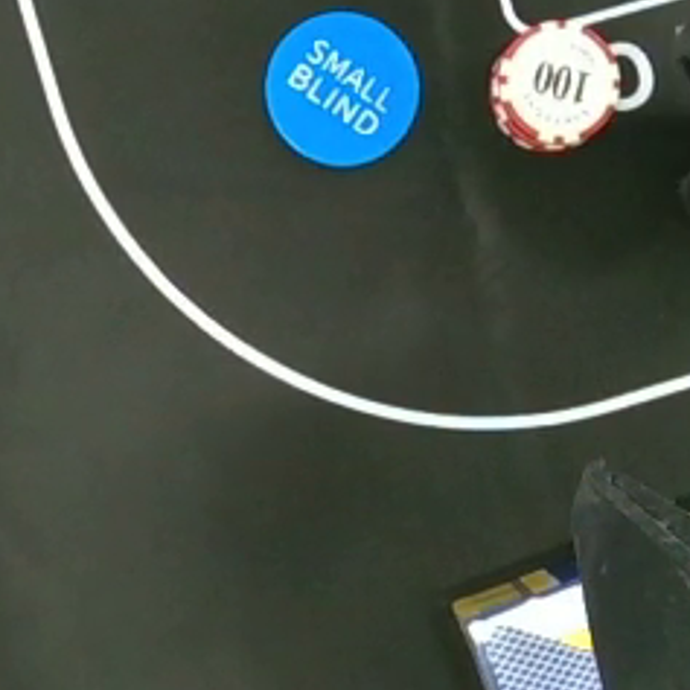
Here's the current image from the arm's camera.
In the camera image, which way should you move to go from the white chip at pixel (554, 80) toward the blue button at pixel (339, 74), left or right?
left
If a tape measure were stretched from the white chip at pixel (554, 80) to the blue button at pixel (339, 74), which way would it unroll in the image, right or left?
left
